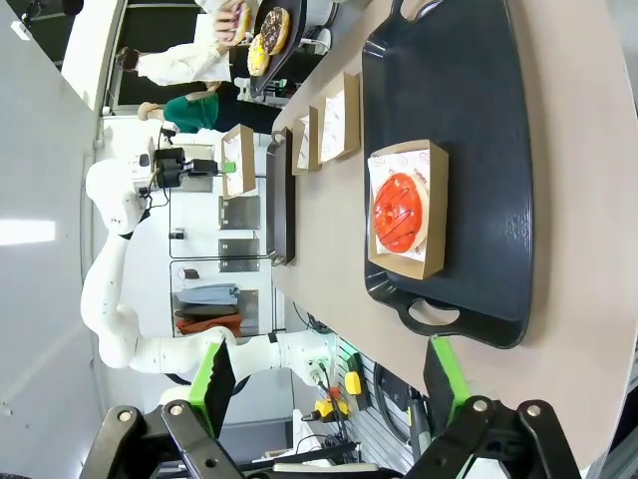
distance the spot at (612, 121) to the spot at (507, 46) (metres) = 0.13
distance camera to the spot at (453, 96) (metres) = 0.35
camera range to the spot at (507, 46) (metres) = 0.26
extra camera distance the spot at (184, 242) compared to the spot at (40, 127) (metres) = 1.93
camera range gap the spot at (110, 33) over the spot at (612, 121) (metres) = 3.16
